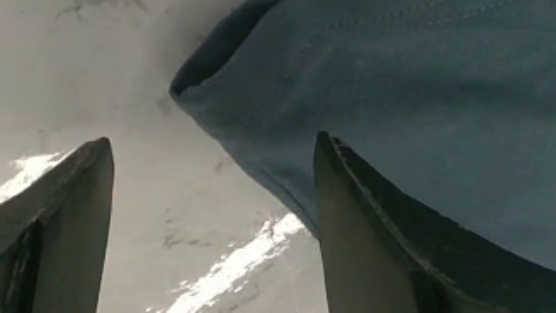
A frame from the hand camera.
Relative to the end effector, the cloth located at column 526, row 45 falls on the right.
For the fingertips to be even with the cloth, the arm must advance 3.9 cm.
